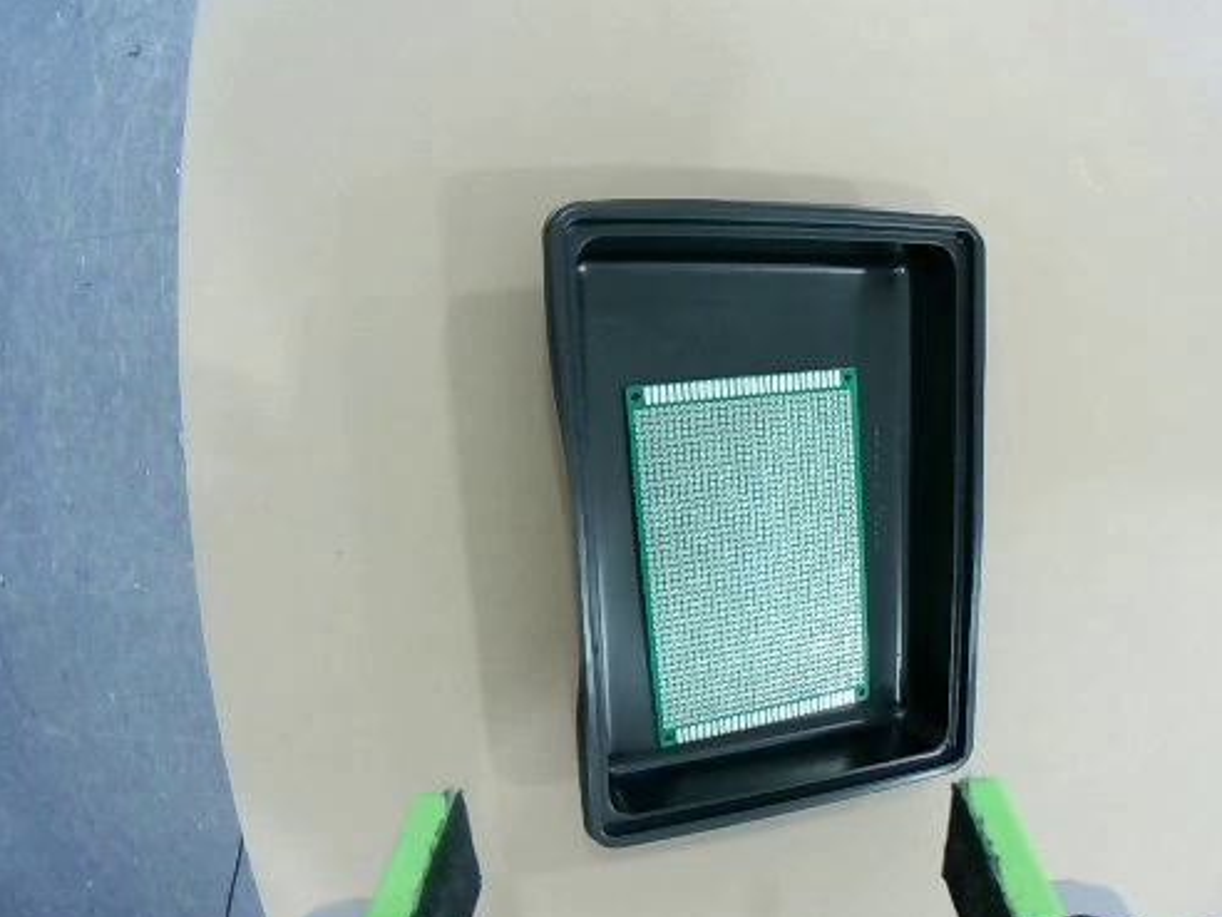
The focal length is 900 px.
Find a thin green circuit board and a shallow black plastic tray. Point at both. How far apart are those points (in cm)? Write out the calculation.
Thin green circuit board: at (746, 463), depth ≈ 28.8 cm
Shallow black plastic tray: at (691, 289), depth ≈ 27.3 cm
Offset across the image ≈ 5.6 cm
Depth offset = 28.8 - 27.3 = 1.5 cm
Straight-line distance = sqrt(offset across the image^2 + depth offset^2) = sqrt(5.6^2 + 1.5^2) = 5.8 cm
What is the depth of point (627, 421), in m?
0.272
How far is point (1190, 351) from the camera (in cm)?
35.8
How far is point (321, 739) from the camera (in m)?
0.257
